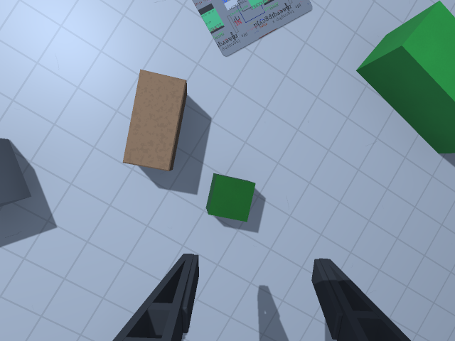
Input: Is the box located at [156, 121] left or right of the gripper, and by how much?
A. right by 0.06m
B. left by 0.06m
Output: B
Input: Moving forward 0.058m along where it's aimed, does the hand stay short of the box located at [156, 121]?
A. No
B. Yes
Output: B
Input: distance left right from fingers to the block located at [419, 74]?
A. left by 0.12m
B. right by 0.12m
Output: B
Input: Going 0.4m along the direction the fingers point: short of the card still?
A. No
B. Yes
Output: A
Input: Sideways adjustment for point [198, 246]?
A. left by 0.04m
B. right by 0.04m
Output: A
